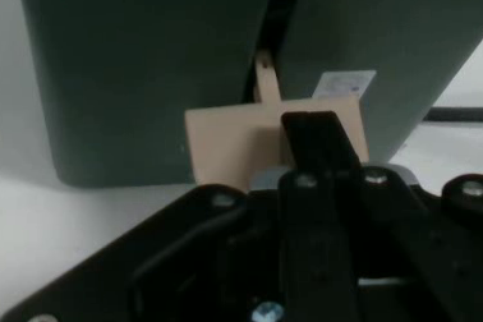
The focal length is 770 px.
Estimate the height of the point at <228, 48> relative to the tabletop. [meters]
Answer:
The point at <228, 48> is 0.120 metres above the tabletop.
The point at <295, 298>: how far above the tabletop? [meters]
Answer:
Measured up from the tabletop, the point at <295, 298> is at 0.192 metres.
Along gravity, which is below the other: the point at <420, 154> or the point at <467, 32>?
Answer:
The one that's lower is the point at <420, 154>.
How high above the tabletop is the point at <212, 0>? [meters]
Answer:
Relative to the tabletop, the height of the point at <212, 0> is 0.144 metres.
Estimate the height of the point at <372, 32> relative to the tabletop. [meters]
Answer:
The point at <372, 32> is 0.125 metres above the tabletop.
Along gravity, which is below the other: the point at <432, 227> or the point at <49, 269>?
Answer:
Of the point at <432, 227> and the point at <49, 269>, the point at <49, 269> is lower.
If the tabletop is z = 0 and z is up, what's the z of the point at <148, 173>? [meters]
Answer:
The point at <148, 173> is 0.021 metres above the tabletop.
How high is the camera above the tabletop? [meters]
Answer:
The camera is 0.299 metres above the tabletop.
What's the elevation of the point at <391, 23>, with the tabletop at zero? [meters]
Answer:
The point at <391, 23> is 0.130 metres above the tabletop.
